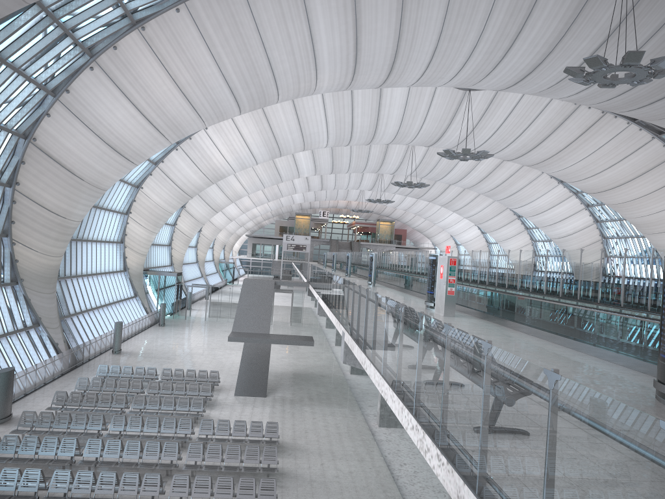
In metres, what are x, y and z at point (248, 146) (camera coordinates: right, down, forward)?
(-6.55, -8.02, 44.88)

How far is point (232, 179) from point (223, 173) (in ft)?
48.3

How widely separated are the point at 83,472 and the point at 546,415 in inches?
549

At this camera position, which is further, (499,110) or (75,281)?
(499,110)

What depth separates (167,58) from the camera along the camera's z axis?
24.7m

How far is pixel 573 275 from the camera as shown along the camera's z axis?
50.1 feet

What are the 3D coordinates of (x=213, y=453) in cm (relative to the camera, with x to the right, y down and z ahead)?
(-349, 599, 1695)

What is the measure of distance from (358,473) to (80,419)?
9.10 metres

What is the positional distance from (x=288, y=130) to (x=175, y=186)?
9797 mm

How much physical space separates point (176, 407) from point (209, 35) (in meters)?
15.2

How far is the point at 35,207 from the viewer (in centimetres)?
2673

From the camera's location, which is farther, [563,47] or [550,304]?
[563,47]

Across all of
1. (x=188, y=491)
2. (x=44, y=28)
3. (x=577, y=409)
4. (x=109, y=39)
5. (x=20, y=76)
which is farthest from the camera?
(x=109, y=39)

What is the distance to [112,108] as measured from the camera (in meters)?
25.6

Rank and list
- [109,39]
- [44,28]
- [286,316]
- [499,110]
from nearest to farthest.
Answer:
[44,28]
[109,39]
[499,110]
[286,316]

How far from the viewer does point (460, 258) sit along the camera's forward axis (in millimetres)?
25177

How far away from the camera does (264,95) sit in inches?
1165

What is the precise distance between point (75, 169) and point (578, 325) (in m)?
23.4

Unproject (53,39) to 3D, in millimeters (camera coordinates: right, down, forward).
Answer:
(-9910, -7441, 20462)

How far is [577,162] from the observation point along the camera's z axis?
48.0m

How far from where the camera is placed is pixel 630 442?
2.30 meters

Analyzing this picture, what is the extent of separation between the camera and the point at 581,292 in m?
14.8
